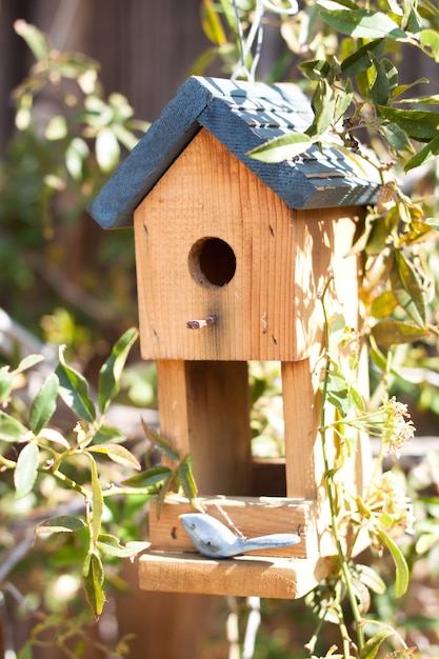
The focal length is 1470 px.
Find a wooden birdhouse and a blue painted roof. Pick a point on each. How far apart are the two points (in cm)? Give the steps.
Wooden birdhouse: at (238, 313), depth ≈ 91.7 cm
Blue painted roof: at (238, 135), depth ≈ 88.8 cm
Difference across the image ≈ 10.7 cm
Depth difference = 91.7 - 88.8 = 2.9 cm
Total distance = √(difference across the image² + depth difference²) = √(10.7² + 2.9²) = 11.1 cm
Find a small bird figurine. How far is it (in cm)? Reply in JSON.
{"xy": [226, 539], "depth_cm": 91.0}
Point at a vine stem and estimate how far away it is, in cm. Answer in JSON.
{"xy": [332, 500], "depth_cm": 90.1}
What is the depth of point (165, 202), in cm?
93.6
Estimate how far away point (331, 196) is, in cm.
89.5
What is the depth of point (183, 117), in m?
0.905
